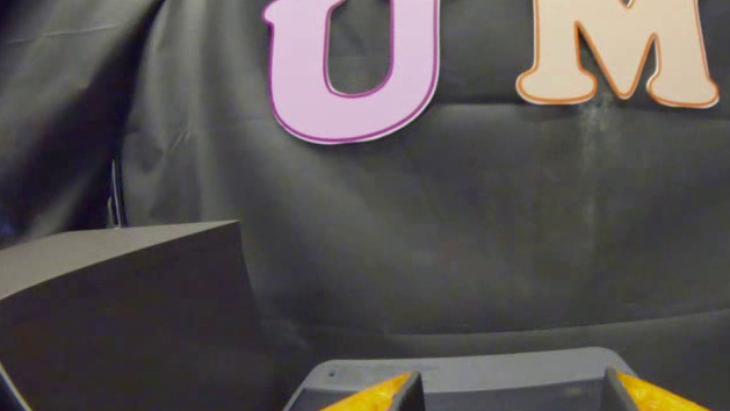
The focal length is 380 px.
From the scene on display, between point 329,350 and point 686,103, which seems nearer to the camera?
point 686,103

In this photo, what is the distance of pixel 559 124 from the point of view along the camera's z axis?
427 mm

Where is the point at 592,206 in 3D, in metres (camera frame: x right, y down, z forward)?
(0.291, -0.002, 0.428)

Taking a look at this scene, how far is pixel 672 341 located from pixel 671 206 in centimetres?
25.9

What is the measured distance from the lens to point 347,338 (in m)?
0.560

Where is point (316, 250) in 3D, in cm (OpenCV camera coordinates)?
(-7.3, 7.1, 54.7)

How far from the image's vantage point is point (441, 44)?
1.498 ft

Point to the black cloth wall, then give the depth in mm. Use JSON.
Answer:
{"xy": [514, 226], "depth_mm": 462}

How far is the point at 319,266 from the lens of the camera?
550mm

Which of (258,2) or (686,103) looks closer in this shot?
(686,103)

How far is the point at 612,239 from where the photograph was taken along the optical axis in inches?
16.73

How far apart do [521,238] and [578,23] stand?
1.155 feet

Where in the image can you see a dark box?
(121,331)

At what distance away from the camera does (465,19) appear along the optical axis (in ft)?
1.453

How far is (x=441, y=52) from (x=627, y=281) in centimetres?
44.7

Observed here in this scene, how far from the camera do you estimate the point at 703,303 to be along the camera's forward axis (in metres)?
0.385

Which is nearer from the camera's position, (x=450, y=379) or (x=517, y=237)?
(x=450, y=379)

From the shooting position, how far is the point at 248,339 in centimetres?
34.5

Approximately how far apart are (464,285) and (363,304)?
0.152 meters
